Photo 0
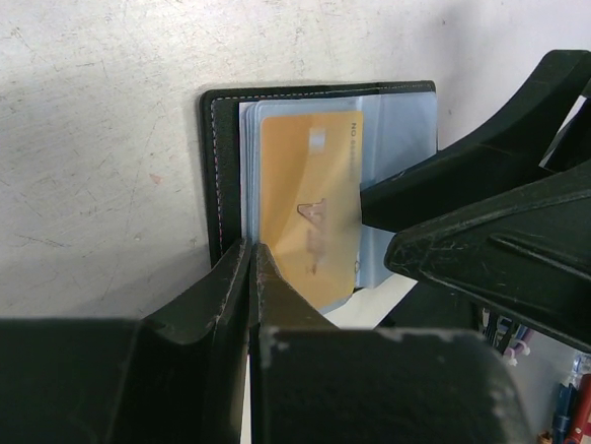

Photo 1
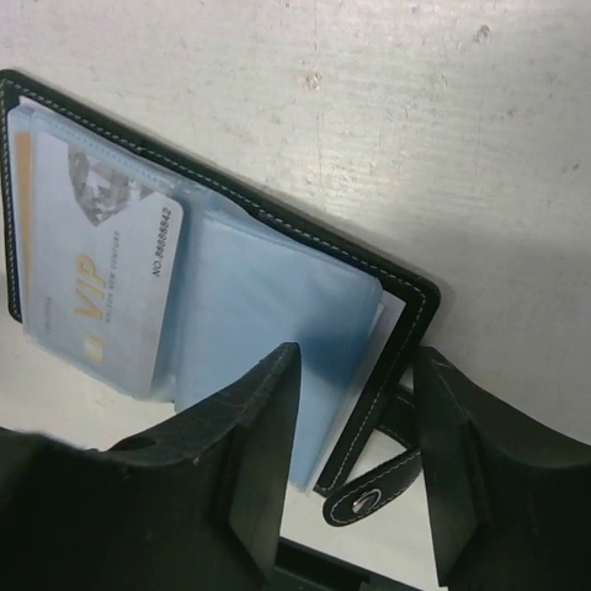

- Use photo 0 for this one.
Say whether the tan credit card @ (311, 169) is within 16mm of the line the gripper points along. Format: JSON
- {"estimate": false}
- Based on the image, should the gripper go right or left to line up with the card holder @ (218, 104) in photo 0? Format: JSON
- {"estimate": "left"}
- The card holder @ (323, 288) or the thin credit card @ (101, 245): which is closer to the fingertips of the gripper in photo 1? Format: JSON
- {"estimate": "card holder"}
